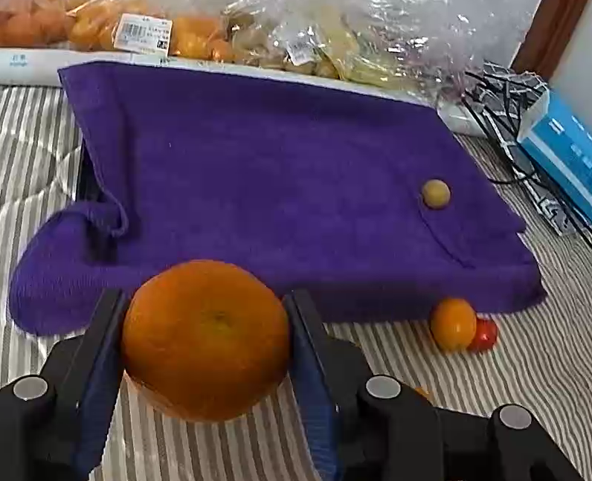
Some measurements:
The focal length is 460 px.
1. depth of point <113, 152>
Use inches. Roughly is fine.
Roughly 11 inches.
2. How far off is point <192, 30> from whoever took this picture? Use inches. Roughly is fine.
Roughly 16 inches.
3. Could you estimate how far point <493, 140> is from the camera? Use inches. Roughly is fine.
Roughly 19 inches.
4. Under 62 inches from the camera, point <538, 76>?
Yes.
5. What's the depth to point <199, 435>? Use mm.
Roughly 214 millimeters.
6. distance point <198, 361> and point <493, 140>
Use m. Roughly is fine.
Roughly 0.49 meters.
